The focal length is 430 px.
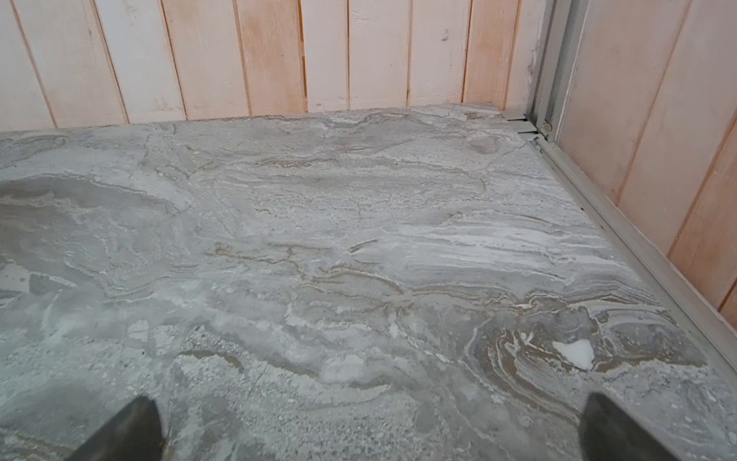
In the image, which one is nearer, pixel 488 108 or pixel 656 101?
pixel 656 101

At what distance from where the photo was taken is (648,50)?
1.184 ft

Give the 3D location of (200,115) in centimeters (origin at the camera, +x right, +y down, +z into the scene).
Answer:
(-19.3, -12.4, 48.7)

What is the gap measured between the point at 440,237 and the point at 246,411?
17.1cm

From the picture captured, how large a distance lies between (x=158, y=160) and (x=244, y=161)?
0.274ft

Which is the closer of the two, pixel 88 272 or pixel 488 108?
pixel 88 272

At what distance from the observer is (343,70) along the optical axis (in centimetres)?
46.8

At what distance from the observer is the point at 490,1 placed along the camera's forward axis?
0.436 m

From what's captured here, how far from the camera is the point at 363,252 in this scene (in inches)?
12.55

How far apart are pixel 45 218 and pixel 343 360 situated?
27.3 cm

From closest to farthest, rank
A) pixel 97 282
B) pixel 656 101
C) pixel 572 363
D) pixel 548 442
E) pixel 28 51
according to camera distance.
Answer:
pixel 548 442
pixel 572 363
pixel 97 282
pixel 656 101
pixel 28 51

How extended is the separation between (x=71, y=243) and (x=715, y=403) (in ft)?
1.364

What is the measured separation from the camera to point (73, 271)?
1.003ft

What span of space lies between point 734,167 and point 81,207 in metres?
0.501

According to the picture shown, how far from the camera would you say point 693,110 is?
32.8 cm

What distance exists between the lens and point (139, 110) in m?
0.481

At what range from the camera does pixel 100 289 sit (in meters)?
0.294

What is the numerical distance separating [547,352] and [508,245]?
0.279 ft

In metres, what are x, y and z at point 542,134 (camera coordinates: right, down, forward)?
(0.203, -0.106, 0.494)

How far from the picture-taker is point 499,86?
1.609 feet

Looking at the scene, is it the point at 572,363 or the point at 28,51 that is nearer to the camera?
the point at 572,363

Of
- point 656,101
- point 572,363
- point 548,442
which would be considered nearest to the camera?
point 548,442

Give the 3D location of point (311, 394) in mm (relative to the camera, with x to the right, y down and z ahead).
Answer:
(-30, 78, 240)
